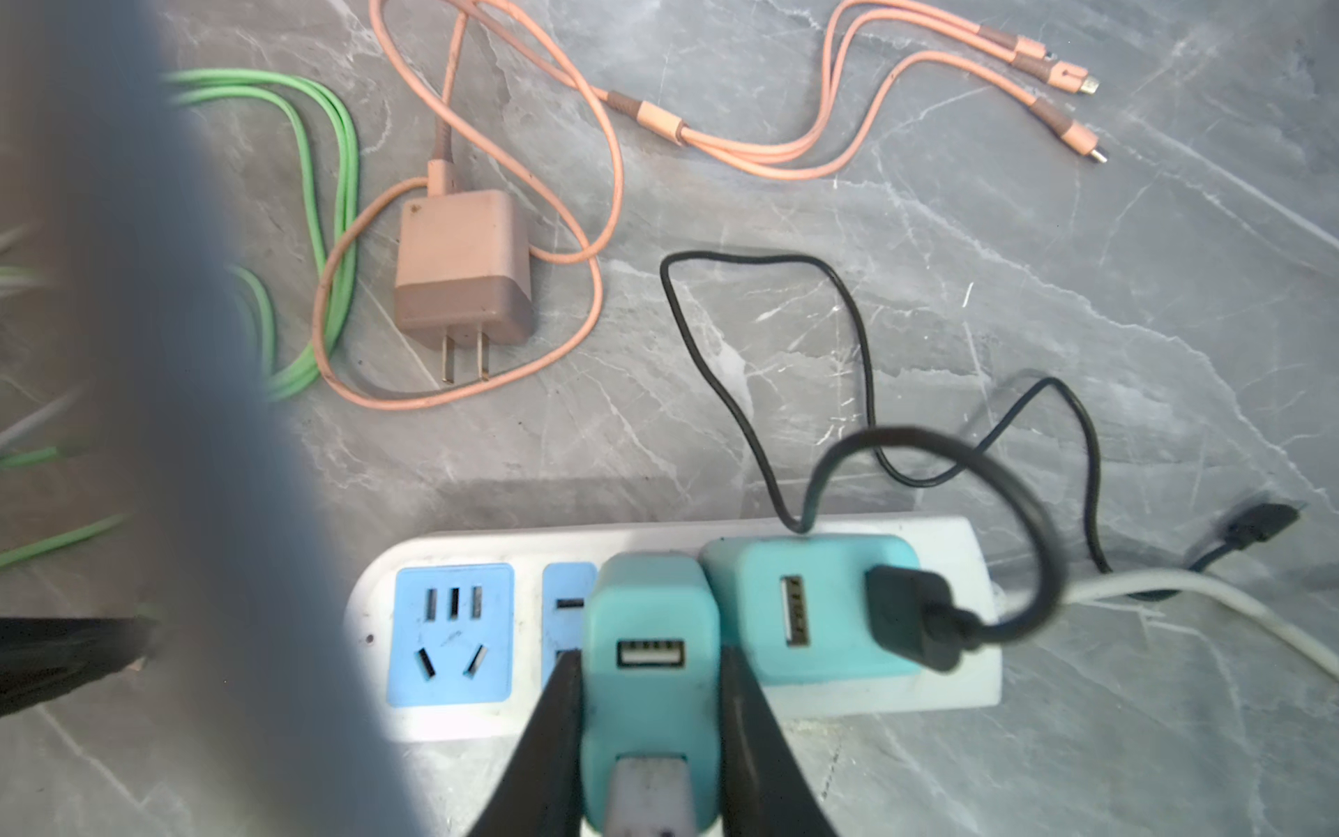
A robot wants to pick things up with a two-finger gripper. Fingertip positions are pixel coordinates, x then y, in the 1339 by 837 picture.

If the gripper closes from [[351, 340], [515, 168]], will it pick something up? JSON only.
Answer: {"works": false, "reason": "slips"}

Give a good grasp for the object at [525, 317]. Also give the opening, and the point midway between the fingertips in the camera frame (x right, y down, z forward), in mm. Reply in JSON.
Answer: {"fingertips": [[312, 273], [538, 342]], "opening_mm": 90, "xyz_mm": [-87, -36, 177]}

